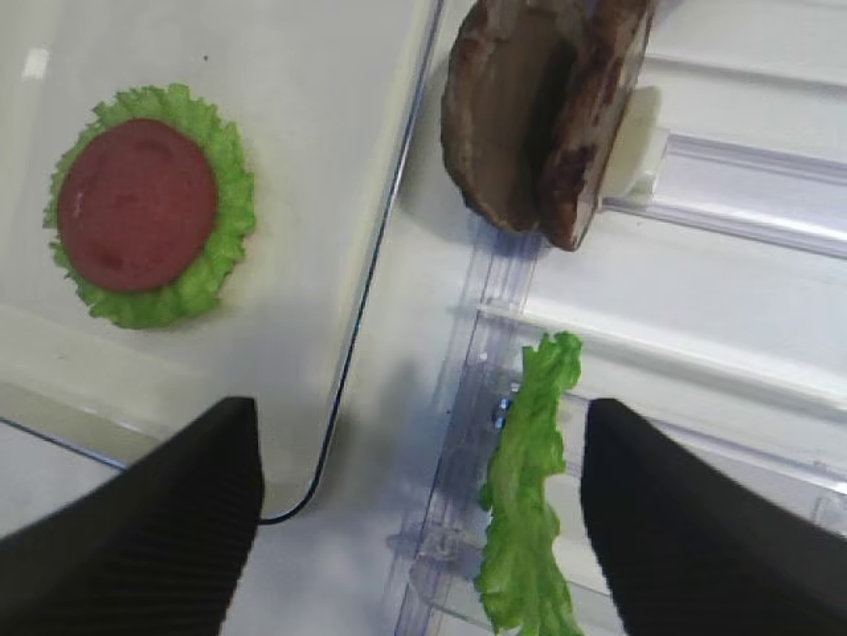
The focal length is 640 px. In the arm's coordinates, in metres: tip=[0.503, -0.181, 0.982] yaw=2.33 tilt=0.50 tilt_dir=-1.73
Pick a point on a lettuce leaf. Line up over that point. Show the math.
Lettuce leaf: at (189, 297)
Where the gripper would land: (525, 371)
Gap right in the image: about -0.159 m
Gap up in the image: about 0.027 m
Image right, in the arm's axes = (cos(yaw), sin(yaw)) = (cos(2.33), sin(2.33)) = (-0.688, 0.725)
Image up, in the arm's axes = (-sin(yaw), cos(yaw)) = (-0.725, -0.688)
Move = gap right * image right + gap up * image up = -0.159 * (-0.688, 0.725) + 0.027 * (-0.725, -0.688) = (0.090, -0.134) m
New position = tip + move = (0.503, -0.181) + (0.090, -0.134) = (0.593, -0.315) m
Distance to move = sqrt(0.090^2 + (-0.134)^2) = 0.161 m
Lined up before moving (within 0.02 m)? 0.161 >= 0.02, so no
